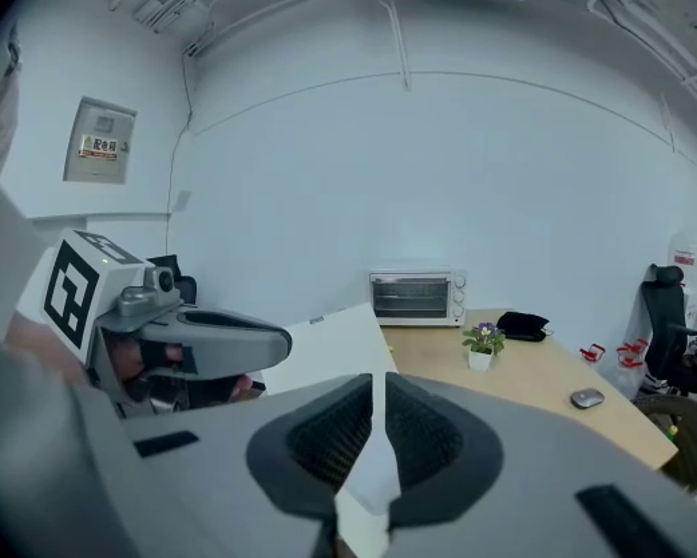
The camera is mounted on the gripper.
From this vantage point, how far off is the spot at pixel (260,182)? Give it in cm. roughly 115.7 centimeters
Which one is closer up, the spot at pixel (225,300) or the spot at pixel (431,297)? the spot at pixel (431,297)
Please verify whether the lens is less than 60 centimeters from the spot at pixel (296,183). no
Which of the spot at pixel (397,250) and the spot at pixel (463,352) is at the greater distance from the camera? the spot at pixel (397,250)
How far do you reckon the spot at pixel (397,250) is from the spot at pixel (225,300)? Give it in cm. roughly 125.6 centimeters
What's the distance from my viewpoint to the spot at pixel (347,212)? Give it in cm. roughly 106.0 centimeters
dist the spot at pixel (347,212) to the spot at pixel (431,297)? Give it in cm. roughly 62.8 centimeters
